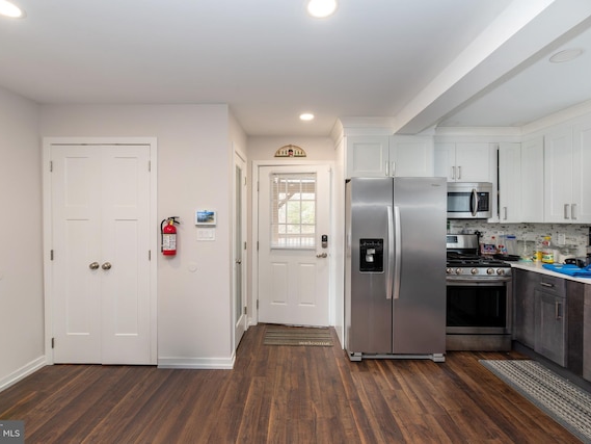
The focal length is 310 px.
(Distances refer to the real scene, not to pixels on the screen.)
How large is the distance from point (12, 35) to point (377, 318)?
348 cm

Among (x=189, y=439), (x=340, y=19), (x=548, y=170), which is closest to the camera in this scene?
(x=340, y=19)

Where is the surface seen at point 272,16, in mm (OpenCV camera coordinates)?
(-124, -1084, 1607)

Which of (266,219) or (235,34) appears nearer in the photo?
(235,34)

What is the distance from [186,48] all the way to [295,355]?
2.86 metres

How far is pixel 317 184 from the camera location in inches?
155

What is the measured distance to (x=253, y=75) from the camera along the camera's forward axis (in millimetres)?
2269

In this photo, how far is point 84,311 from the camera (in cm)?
284

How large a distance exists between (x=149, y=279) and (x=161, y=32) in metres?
2.07

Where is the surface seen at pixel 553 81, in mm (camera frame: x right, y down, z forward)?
(2012, -1098, 2470)

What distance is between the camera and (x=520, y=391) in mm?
2573

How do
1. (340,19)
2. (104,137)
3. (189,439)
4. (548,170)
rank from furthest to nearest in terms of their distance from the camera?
1. (548,170)
2. (104,137)
3. (189,439)
4. (340,19)

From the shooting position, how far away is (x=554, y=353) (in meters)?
2.86

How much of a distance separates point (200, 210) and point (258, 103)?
113 cm

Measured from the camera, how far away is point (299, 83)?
2403mm

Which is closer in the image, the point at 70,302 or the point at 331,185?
the point at 70,302

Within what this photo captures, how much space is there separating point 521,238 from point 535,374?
1652 mm

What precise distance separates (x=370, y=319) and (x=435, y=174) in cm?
183

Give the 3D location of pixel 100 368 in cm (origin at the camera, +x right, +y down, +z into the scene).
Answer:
(-185, 138, 281)

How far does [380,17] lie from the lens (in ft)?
5.35

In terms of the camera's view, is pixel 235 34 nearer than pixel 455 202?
Yes

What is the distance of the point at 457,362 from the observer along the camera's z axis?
3.08 metres

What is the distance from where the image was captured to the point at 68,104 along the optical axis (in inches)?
110
